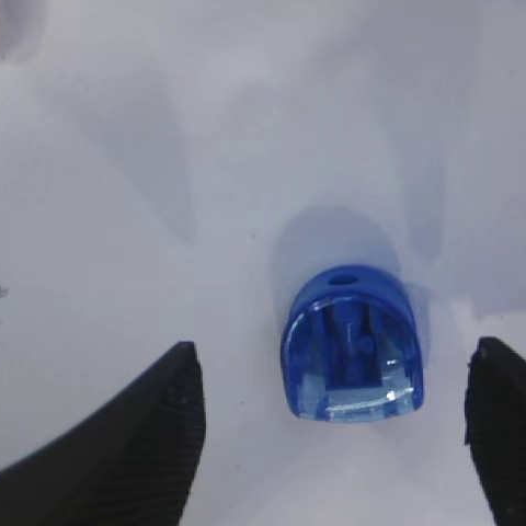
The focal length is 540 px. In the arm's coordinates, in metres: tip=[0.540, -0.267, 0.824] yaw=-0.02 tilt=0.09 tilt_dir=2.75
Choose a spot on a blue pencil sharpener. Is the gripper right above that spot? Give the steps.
Blue pencil sharpener: at (351, 349)
Spot straight below the gripper: (334, 324)
Error right in the picture ~ 0.004 m
Error up in the picture ~ -0.008 m
Picture right, in the arm's axes = (cos(yaw), sin(yaw)) = (cos(-0.02), sin(-0.02)) = (1.000, -0.020)
Picture up, in the arm's axes = (-sin(yaw), cos(yaw)) = (0.020, 1.000)
Move = error right * picture right + error up * picture up = 0.004 * (1.000, -0.020) + (-0.008) * (0.020, 1.000) = (0.004, -0.008) m
New position = tip + move = (0.540, -0.267) + (0.004, -0.008) = (0.544, -0.275) m
Length of the move = sqrt(0.004**2 + (-0.008)**2) = 0.009 m
Lined up (within 0.02 m)? 0.009 < 0.02, so yes
